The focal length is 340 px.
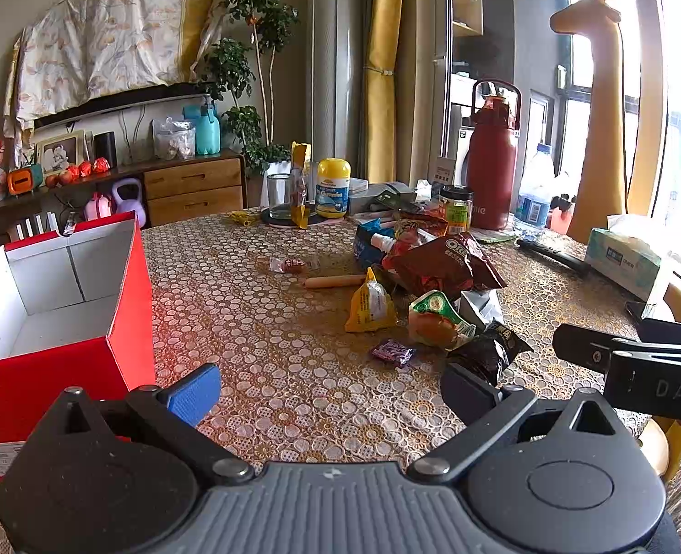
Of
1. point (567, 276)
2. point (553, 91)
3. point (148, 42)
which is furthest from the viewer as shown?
point (553, 91)

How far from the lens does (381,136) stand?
1645mm

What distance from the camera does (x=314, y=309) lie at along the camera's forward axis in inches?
14.56

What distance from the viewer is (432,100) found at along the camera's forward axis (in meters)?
1.511

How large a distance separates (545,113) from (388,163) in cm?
153.7

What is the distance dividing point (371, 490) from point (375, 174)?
176.8cm

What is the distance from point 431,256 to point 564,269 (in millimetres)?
320

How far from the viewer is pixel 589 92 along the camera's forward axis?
71.25 inches

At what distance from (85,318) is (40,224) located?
1678 mm

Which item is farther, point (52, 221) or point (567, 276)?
point (52, 221)

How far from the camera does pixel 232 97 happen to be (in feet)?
5.280

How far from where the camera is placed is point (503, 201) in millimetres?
602

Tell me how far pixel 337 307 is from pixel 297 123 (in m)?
1.690

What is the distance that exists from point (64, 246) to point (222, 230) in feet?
0.986

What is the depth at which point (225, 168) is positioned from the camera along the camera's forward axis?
5.139 feet

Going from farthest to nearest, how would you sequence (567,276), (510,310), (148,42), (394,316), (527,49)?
(527,49), (148,42), (567,276), (510,310), (394,316)

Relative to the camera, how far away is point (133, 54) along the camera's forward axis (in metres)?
1.220

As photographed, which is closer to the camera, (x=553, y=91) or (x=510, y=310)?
(x=510, y=310)

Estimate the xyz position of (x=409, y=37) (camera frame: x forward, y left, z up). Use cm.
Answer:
(138.0, -35.0, 119.0)

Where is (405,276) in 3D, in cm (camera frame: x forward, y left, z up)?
(35.0, -6.7, 0.1)

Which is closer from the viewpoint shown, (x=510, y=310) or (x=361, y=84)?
(x=510, y=310)

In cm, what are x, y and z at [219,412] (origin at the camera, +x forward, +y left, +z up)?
(23.7, 9.2, -10.3)

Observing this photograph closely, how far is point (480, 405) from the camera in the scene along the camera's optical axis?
9.9 cm
